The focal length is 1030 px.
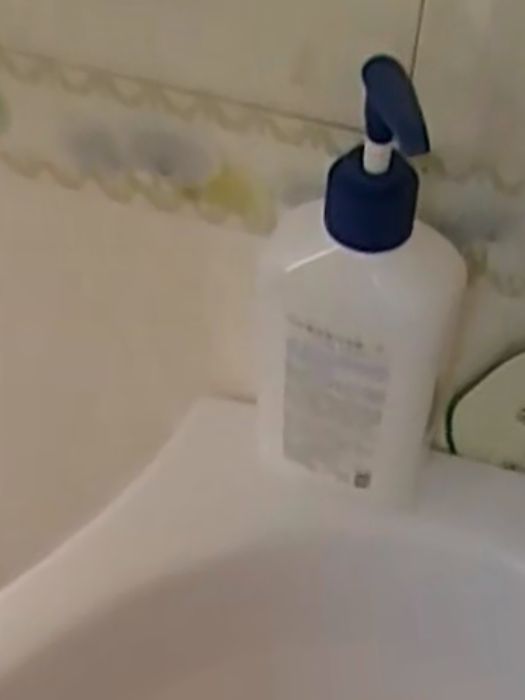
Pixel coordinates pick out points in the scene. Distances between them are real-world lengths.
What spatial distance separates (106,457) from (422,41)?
0.325 m

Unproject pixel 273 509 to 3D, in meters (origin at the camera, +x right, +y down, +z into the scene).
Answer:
(0.005, 0.070, 0.451)

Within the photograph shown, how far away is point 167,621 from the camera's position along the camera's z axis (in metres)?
0.443

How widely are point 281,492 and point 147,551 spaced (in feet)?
0.207

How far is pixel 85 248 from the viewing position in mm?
462

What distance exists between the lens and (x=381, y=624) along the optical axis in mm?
450

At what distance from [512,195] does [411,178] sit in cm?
4.7

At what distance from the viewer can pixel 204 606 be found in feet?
1.461

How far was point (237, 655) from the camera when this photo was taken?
0.446 metres

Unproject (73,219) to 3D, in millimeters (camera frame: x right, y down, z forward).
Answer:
(-79, -54, 446)

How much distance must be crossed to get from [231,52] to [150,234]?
4.19 inches

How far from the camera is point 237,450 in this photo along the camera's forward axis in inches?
18.65

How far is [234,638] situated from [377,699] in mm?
70

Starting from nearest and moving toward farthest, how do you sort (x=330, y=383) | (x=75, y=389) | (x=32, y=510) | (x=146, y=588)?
(x=330, y=383) → (x=146, y=588) → (x=75, y=389) → (x=32, y=510)

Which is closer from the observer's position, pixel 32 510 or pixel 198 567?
pixel 198 567

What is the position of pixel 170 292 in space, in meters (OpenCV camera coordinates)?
(-0.041, -0.026, 0.472)

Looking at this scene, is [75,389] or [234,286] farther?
[75,389]

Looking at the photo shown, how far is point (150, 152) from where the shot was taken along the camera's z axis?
1.290 ft

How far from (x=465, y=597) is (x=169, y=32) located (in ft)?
0.862

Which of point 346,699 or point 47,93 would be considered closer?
point 47,93

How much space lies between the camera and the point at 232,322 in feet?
1.554

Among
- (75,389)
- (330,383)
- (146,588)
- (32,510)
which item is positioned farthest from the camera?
(32,510)

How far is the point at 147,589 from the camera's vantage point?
44.3 cm
